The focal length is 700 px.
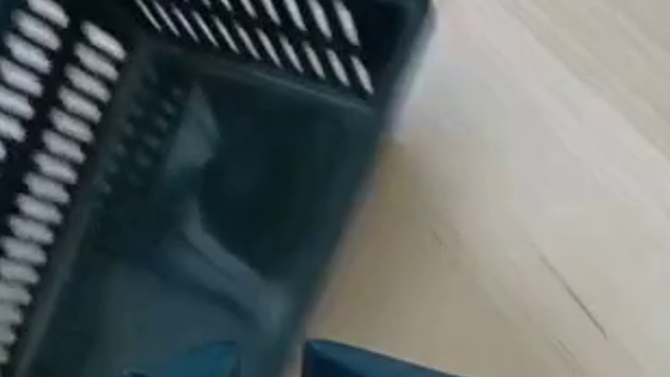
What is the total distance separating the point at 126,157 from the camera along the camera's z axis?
21.0 cm

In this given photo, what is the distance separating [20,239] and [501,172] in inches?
5.31

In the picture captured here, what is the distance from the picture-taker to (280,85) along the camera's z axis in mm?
202

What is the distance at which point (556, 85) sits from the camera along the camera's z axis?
18.6 cm

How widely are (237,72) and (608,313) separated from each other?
0.380ft

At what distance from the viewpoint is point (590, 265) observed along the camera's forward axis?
0.18m

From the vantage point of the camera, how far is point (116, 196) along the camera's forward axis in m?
0.21

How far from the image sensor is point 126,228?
20.7cm

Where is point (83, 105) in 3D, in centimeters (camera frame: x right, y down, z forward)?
(-7.6, -2.5, 20.3)

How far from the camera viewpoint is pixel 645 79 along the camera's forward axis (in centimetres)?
18.2

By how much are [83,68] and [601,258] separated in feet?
0.48

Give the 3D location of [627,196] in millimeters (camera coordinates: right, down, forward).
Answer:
(67, 2, 178)

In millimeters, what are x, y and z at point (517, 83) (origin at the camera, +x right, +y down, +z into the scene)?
(44, -26, 188)

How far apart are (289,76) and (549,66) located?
0.217 feet

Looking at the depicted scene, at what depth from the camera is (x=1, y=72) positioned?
0.578 feet

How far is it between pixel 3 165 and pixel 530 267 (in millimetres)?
141

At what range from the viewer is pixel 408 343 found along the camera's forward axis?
0.598 feet

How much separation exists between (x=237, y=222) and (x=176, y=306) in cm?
3.1
